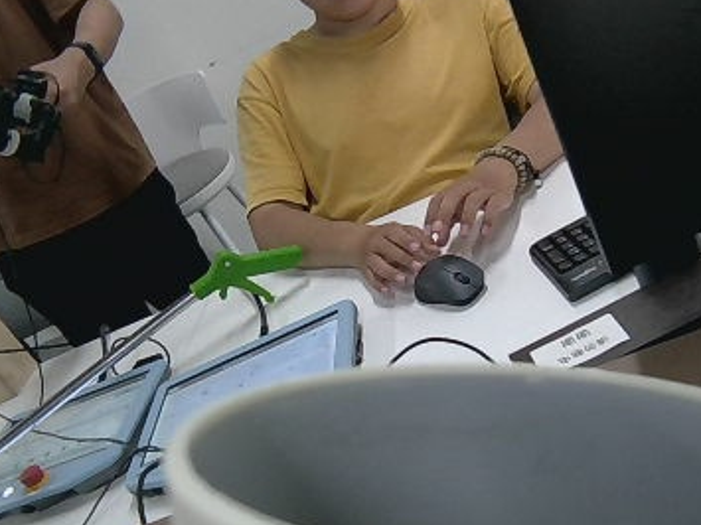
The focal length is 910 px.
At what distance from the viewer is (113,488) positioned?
1126 millimetres

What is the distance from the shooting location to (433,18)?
4.930 ft

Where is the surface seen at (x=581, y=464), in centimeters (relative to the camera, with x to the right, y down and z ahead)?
(3.8, 3.3, 14.6)

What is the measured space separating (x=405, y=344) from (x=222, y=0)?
5.569 feet

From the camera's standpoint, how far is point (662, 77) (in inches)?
25.96

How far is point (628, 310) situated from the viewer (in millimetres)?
794

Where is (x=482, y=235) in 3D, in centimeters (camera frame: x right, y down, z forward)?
(16.6, -3.3, 114.2)

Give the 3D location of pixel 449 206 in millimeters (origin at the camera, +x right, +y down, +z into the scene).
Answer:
(126, -71, 1161)

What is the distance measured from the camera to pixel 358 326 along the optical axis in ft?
3.71

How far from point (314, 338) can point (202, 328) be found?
330mm

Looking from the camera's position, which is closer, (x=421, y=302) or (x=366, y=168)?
(x=421, y=302)

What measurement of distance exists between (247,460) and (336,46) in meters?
1.42

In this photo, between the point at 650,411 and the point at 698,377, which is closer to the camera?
the point at 650,411

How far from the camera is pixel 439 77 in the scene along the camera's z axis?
145.6 cm

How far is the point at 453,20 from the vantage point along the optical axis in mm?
1488

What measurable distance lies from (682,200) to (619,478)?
608 mm

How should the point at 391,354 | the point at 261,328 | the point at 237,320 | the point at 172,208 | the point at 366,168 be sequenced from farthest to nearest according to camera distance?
the point at 172,208, the point at 366,168, the point at 237,320, the point at 261,328, the point at 391,354

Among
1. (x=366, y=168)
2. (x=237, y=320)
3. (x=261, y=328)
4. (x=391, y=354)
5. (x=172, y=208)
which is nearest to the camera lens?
(x=391, y=354)

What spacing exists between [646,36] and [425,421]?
0.56 metres

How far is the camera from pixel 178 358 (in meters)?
1.36

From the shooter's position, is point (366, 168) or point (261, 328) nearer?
point (261, 328)

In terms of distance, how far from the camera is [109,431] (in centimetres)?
120.3

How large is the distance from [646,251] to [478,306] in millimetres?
361
